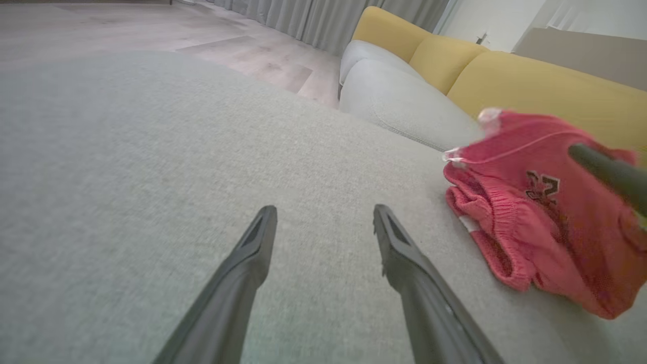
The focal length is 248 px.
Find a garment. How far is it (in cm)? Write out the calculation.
Position in the image: (525, 223)
Opposite edges: (522, 290), (574, 127)
Apparent size = sqrt((574 - 522)^2 + (290 - 127)^2) = 171 px
Physical size ≈ 13.9 cm
Distance = focal length * physical size / apparent size = 248 * 13.9 / 171 = 20.2 cm
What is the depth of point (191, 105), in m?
0.249
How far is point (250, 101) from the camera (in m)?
0.303
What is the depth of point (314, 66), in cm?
234.8
